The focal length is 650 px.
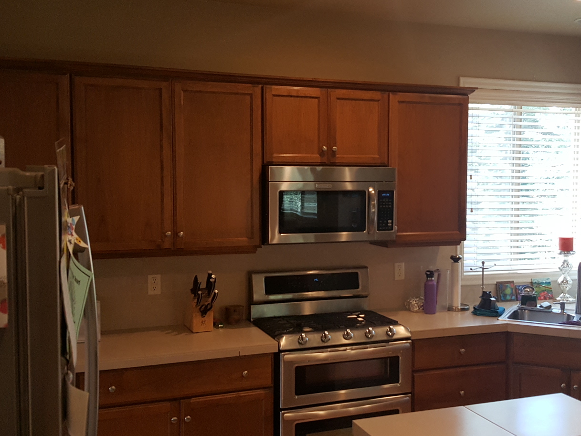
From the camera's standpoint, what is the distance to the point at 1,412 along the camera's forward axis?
1212mm

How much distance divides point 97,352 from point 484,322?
2.64 meters

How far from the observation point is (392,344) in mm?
3417

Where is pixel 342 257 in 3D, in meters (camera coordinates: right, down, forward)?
(0.32, 0.24, 3.96)

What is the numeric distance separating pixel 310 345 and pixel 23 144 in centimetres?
166

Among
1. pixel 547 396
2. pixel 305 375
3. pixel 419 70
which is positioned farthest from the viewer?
pixel 419 70

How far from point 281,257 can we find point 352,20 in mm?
1492

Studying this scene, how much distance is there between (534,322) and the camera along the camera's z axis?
12.3 feet

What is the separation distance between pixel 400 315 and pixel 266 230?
1.02m

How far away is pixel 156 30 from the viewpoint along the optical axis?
355 cm

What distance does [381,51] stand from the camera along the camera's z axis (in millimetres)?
3967

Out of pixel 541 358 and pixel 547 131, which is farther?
pixel 547 131

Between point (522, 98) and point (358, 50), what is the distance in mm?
1222

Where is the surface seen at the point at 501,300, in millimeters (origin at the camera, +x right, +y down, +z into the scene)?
(1415, 554, 4271)

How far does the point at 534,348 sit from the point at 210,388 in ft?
5.97

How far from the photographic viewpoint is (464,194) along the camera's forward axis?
3.85 meters

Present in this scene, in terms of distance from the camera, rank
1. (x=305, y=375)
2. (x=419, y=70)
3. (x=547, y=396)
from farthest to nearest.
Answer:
(x=419, y=70) → (x=305, y=375) → (x=547, y=396)

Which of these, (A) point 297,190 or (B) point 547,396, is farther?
(A) point 297,190

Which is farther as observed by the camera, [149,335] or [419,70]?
[419,70]

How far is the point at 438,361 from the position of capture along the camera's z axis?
3.54 meters

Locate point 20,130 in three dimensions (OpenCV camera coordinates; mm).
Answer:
(-1227, -403, 3043)

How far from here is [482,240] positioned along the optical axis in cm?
431

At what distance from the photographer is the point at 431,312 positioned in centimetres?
391
